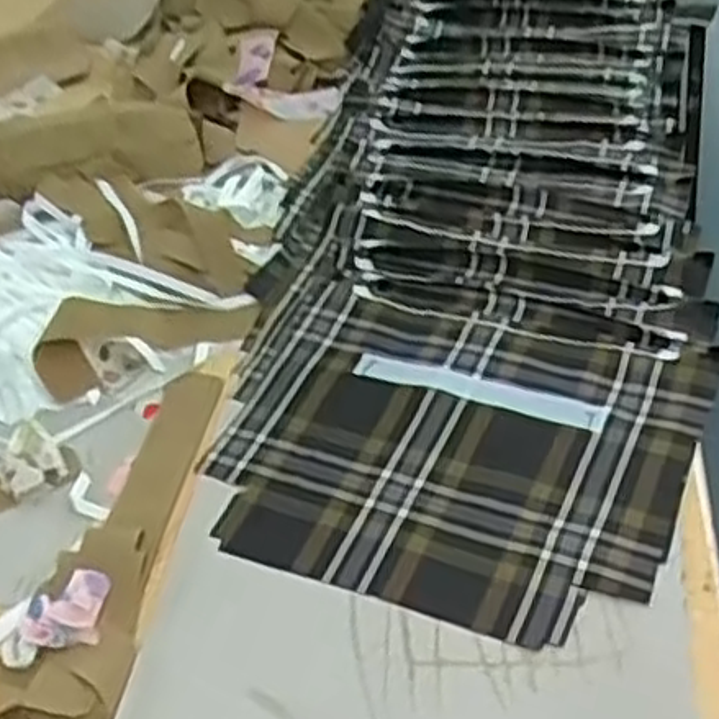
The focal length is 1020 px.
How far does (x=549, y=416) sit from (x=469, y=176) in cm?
31.1

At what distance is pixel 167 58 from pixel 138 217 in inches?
9.90

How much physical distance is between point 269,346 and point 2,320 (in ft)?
0.68

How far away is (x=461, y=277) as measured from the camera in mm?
887

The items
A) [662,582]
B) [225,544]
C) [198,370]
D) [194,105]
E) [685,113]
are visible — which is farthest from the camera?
[685,113]

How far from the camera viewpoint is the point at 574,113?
1.02m

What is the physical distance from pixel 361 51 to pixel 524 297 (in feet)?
1.47

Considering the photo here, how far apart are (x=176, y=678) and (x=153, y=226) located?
0.44 metres

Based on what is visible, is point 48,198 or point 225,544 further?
point 48,198

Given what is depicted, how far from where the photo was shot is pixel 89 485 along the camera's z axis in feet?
2.58

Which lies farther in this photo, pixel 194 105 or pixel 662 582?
pixel 194 105

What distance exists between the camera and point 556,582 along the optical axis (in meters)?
0.67

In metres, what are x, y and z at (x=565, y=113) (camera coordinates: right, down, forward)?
(0.210, -0.249, 1.024)

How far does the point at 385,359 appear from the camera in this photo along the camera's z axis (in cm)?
83.9

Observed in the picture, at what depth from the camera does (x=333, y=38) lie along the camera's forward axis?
3.911ft

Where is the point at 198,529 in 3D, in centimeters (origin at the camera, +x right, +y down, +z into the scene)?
(-11.4, 12.3, 74.5)

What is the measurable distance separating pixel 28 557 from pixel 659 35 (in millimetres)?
823

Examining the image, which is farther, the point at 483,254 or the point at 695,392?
the point at 483,254

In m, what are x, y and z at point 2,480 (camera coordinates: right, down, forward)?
(-0.263, 0.091, 0.790)

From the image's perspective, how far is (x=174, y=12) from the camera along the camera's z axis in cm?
123.1

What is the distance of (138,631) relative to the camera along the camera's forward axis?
2.254ft

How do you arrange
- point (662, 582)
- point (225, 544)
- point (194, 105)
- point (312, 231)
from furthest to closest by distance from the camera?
point (194, 105), point (312, 231), point (225, 544), point (662, 582)

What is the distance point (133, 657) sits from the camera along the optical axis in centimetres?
67.3
